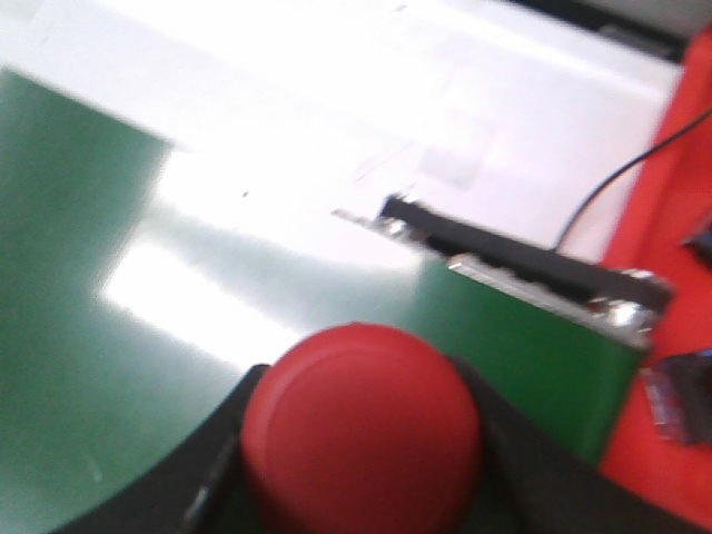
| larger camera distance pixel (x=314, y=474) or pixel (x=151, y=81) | Pixel (x=151, y=81). |
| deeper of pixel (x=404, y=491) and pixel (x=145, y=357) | Pixel (x=145, y=357). |
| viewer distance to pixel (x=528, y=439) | 80 millimetres. |
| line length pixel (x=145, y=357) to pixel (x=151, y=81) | 177 millimetres. |
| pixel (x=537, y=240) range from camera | 277 millimetres. |
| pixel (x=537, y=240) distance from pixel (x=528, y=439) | 211 millimetres. |
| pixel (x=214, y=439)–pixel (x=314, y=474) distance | 16 millimetres. |
